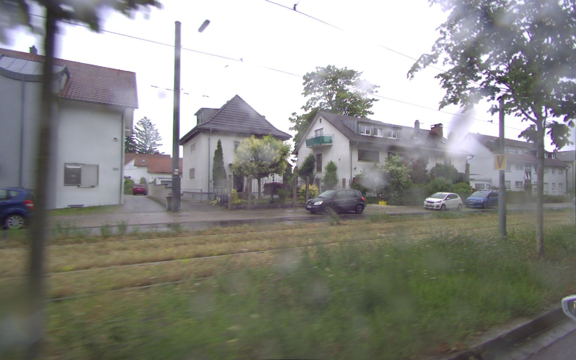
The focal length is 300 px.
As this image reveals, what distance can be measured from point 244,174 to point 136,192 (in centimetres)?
2982

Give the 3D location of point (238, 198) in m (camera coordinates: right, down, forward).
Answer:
(-4.11, 1.22, 23.33)

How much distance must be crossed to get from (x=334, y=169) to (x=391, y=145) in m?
7.46

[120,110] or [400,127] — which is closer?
[120,110]

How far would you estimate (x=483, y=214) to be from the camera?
18391 millimetres

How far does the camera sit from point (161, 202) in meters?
23.3

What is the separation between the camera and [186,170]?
32643 millimetres

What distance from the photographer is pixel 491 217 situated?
51.4 feet

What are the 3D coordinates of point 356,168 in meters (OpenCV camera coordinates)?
(7.19, -1.42, 31.93)

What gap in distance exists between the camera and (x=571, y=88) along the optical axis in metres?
5.14

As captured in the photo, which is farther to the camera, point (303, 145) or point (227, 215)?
point (303, 145)

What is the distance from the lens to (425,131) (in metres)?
43.9

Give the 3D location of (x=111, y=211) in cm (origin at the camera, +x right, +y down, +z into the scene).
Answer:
(-1019, 159, 1685)

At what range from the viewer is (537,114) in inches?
220

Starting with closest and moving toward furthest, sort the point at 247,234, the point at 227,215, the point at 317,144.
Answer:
the point at 247,234 → the point at 227,215 → the point at 317,144

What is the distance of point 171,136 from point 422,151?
30.8 metres

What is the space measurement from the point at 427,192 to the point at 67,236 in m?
30.1

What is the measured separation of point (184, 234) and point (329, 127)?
2717 cm

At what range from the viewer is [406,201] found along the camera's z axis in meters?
28.5

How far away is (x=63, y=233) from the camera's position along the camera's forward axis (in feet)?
26.9

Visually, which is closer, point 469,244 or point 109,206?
point 469,244

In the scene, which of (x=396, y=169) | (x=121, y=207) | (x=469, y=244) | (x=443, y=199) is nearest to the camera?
(x=469, y=244)

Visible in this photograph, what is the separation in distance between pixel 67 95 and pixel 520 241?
2404 centimetres
